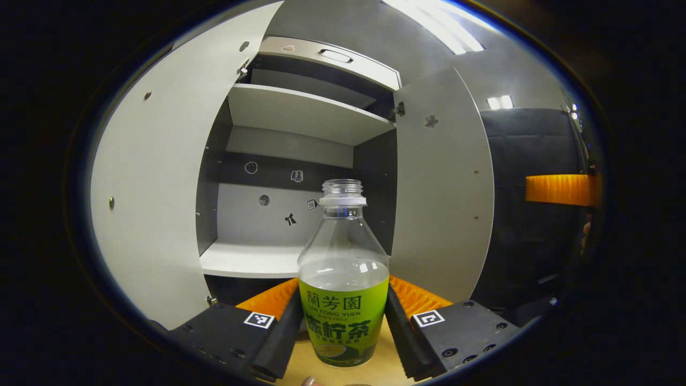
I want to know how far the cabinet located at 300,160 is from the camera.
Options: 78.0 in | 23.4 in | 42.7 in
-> 23.4 in
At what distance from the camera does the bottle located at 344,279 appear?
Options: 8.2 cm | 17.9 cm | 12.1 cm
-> 8.2 cm
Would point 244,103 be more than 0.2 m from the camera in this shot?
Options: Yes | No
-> Yes
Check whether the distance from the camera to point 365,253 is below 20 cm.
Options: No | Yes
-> Yes
